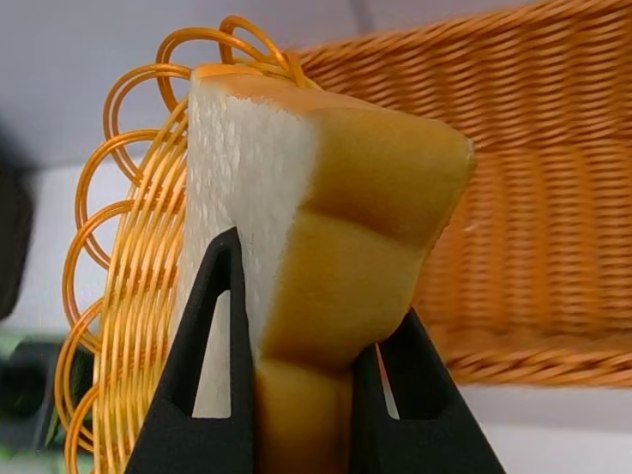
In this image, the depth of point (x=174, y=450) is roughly 75 millimetres.
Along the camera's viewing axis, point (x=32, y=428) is 270 millimetres out.
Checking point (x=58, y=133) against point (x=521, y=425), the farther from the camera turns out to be point (x=58, y=133).
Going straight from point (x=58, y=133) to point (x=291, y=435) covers 446 millimetres.
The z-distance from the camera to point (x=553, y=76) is 333 millimetres.
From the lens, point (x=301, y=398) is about 92 millimetres away.
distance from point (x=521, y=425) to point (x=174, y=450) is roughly 278 millimetres
